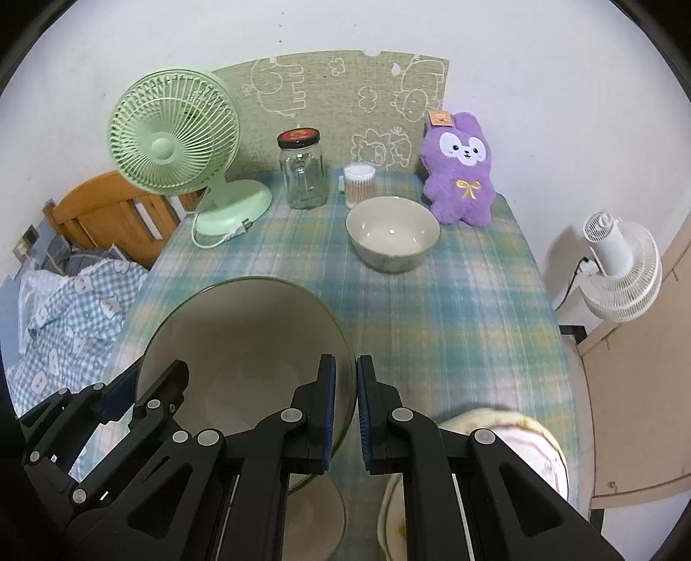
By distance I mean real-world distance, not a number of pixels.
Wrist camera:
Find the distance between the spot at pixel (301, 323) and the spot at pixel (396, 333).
About 20.2 centimetres

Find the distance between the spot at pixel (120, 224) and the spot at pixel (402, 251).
About 91.8 centimetres

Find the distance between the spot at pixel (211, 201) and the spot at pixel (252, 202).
About 9.7 centimetres

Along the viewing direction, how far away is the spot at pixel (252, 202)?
About 47.1 centimetres

